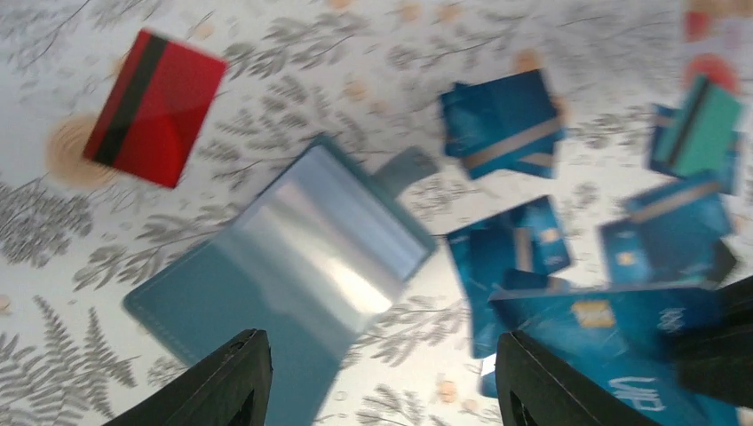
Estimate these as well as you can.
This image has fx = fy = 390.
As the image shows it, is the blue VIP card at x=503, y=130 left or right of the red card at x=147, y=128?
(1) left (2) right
(2)
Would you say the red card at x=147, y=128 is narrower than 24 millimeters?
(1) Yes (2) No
(2)
